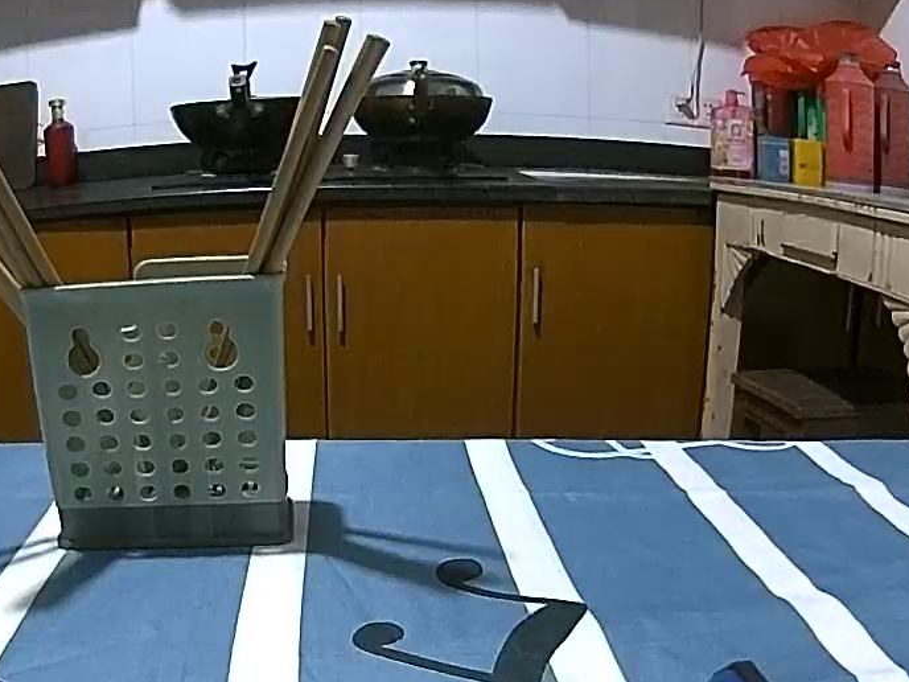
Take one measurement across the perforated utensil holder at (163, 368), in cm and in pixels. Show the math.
Real size: about 12.6 cm
Edges: (39, 409), (285, 399)
Size in the image = sqrt((285 - 39)^2 + (409 - 399)^2) = 246 px
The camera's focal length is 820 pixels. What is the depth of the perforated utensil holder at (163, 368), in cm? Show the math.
Depth = focal length * real size / size in the image = 820 * 12.6 / 246 = 42.0 cm
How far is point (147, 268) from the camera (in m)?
0.426
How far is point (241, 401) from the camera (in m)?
0.398
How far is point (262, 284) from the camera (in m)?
0.374
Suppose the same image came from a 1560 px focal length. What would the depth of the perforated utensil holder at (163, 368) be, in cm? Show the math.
Depth = focal length * real size / size in the image = 1560 * 12.6 / 246 = 79.9 cm
